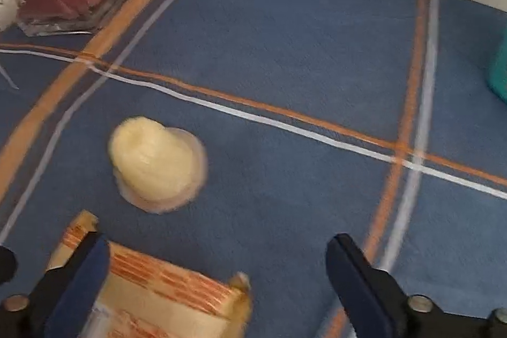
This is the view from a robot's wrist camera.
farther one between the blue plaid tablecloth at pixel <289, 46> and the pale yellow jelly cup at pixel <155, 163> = blue plaid tablecloth
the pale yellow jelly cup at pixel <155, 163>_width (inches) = 2.0
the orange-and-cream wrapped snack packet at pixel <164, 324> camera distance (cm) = 10.3
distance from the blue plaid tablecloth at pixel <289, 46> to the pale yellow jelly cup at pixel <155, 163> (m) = 0.112
